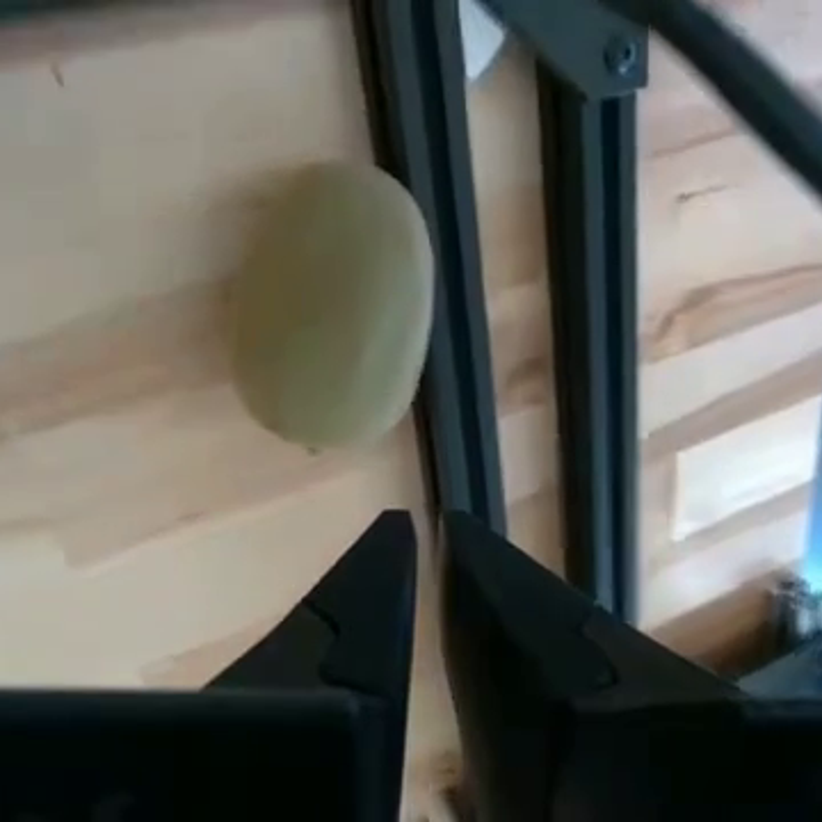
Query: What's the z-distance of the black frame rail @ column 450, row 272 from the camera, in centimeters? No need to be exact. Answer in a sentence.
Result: Relative to the camera, the black frame rail @ column 450, row 272 sits at a depth of 22 cm.
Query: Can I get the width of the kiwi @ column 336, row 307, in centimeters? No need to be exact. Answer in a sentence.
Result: In reality, the kiwi @ column 336, row 307 is 6 cm wide.
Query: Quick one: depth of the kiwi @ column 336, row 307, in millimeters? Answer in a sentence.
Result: Seen from the camera, the kiwi @ column 336, row 307 lies at a depth of 188 mm.
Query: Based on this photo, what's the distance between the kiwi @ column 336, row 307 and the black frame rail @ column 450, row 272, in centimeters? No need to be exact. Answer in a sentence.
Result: Measured point to point, the kiwi @ column 336, row 307 and the black frame rail @ column 450, row 272 are 5 cm apart.
